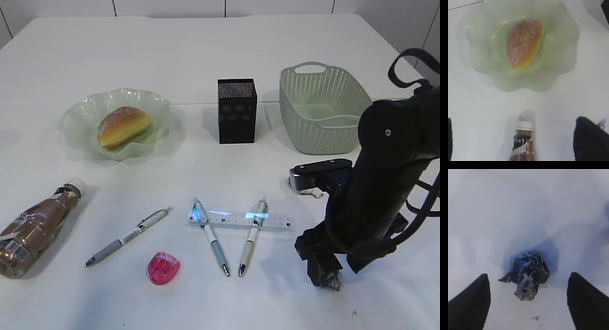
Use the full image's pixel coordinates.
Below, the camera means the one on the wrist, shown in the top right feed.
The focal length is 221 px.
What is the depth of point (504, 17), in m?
0.477
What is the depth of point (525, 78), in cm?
46.0
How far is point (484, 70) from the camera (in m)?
0.423
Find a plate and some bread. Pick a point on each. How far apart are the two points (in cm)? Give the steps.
Plate: pixel (482, 60), depth ~ 43.9 cm
Bread: pixel (524, 43), depth ~ 41.3 cm
Gap in the image plane ~ 8.7 cm
Depth gap = 43.9 - 41.3 = 2.6 cm
Distance = sqrt(gap in the image plane**2 + depth gap**2) = sqrt(8.7**2 + 2.6**2) = 9.1 cm
